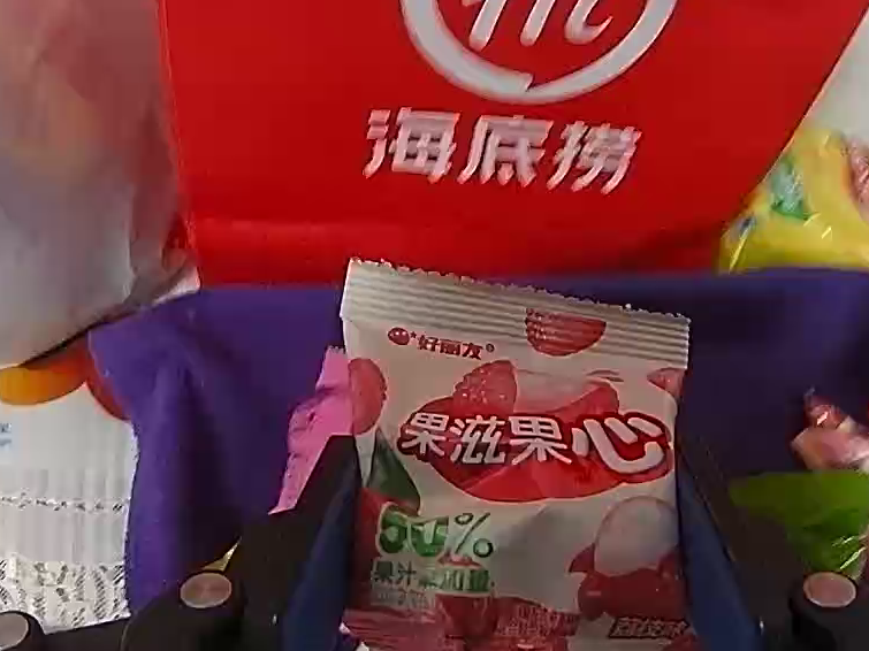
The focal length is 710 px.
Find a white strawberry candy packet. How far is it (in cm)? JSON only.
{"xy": [517, 489], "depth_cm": 10.2}
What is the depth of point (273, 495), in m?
0.226
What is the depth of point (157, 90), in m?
0.249
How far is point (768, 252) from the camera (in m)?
0.329
